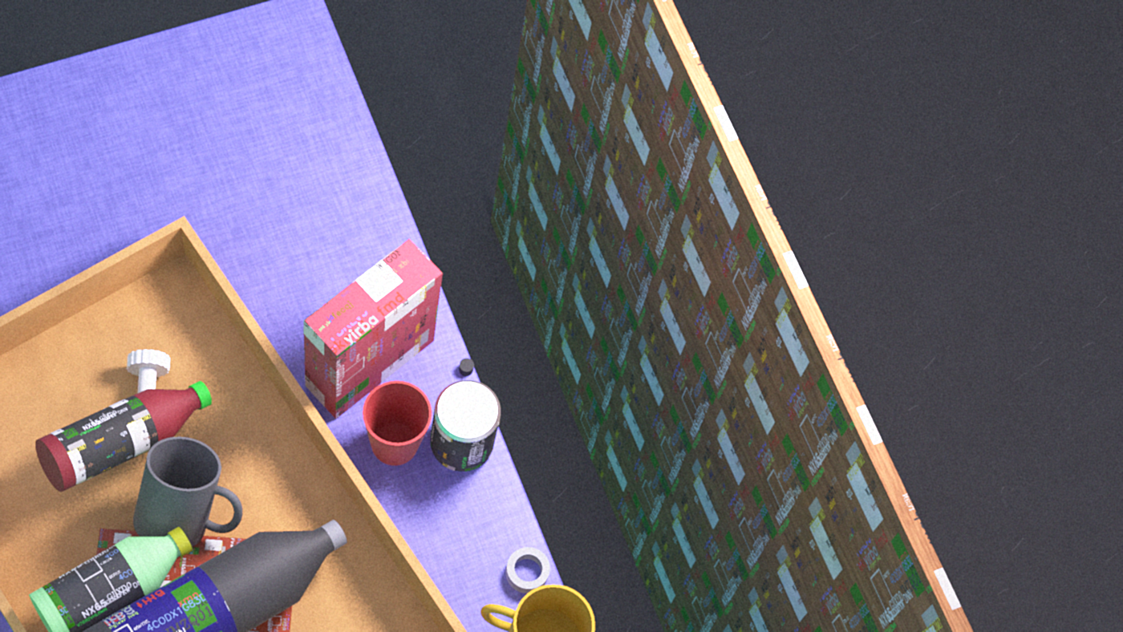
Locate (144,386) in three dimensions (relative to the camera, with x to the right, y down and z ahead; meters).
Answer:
(-0.473, 0.081, 2.353)

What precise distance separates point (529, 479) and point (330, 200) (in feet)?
3.20

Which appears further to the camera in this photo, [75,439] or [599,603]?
[599,603]

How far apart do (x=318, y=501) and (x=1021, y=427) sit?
1547 millimetres

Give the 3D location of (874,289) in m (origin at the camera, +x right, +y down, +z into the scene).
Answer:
(0.538, -0.046, 3.566)

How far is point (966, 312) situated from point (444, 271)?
0.90 meters

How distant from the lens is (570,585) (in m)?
3.30

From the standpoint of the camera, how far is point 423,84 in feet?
11.91

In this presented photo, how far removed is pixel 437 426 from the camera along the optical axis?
2.30m

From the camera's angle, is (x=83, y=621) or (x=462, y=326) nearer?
(x=83, y=621)

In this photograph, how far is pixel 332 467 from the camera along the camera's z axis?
2.36 m

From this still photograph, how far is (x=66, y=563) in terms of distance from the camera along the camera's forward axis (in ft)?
7.54

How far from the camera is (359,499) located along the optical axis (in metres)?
2.32

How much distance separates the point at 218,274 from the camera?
2375mm

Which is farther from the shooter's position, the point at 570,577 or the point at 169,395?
the point at 570,577

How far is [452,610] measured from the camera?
224.9 cm

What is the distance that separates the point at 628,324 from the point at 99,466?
91.0 cm
